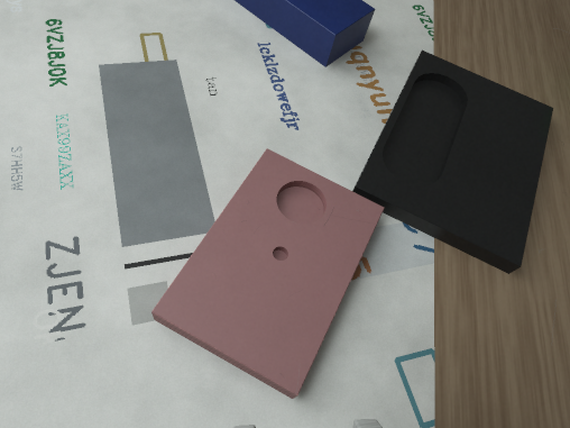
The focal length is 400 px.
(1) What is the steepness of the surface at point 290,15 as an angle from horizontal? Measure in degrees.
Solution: 90°
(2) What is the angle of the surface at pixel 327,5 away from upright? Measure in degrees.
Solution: 90°
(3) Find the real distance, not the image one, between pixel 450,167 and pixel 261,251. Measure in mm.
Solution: 153 mm
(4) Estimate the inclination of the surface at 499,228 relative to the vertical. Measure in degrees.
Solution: 90°
